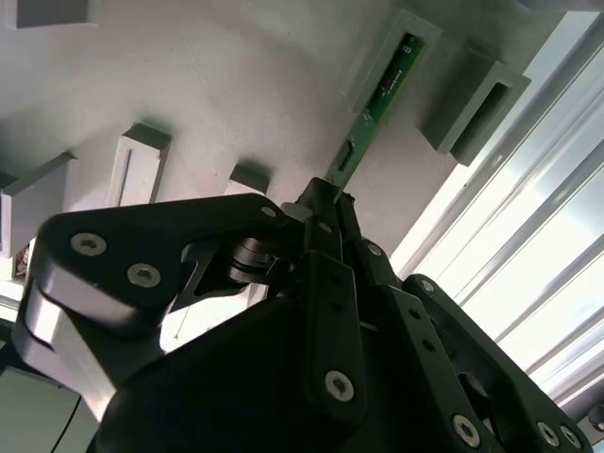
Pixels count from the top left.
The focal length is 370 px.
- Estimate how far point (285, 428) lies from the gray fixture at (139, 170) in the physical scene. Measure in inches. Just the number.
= 5.3
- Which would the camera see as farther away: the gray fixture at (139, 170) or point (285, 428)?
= gray fixture at (139, 170)
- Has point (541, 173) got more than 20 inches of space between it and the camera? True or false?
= false
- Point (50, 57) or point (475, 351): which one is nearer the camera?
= point (475, 351)
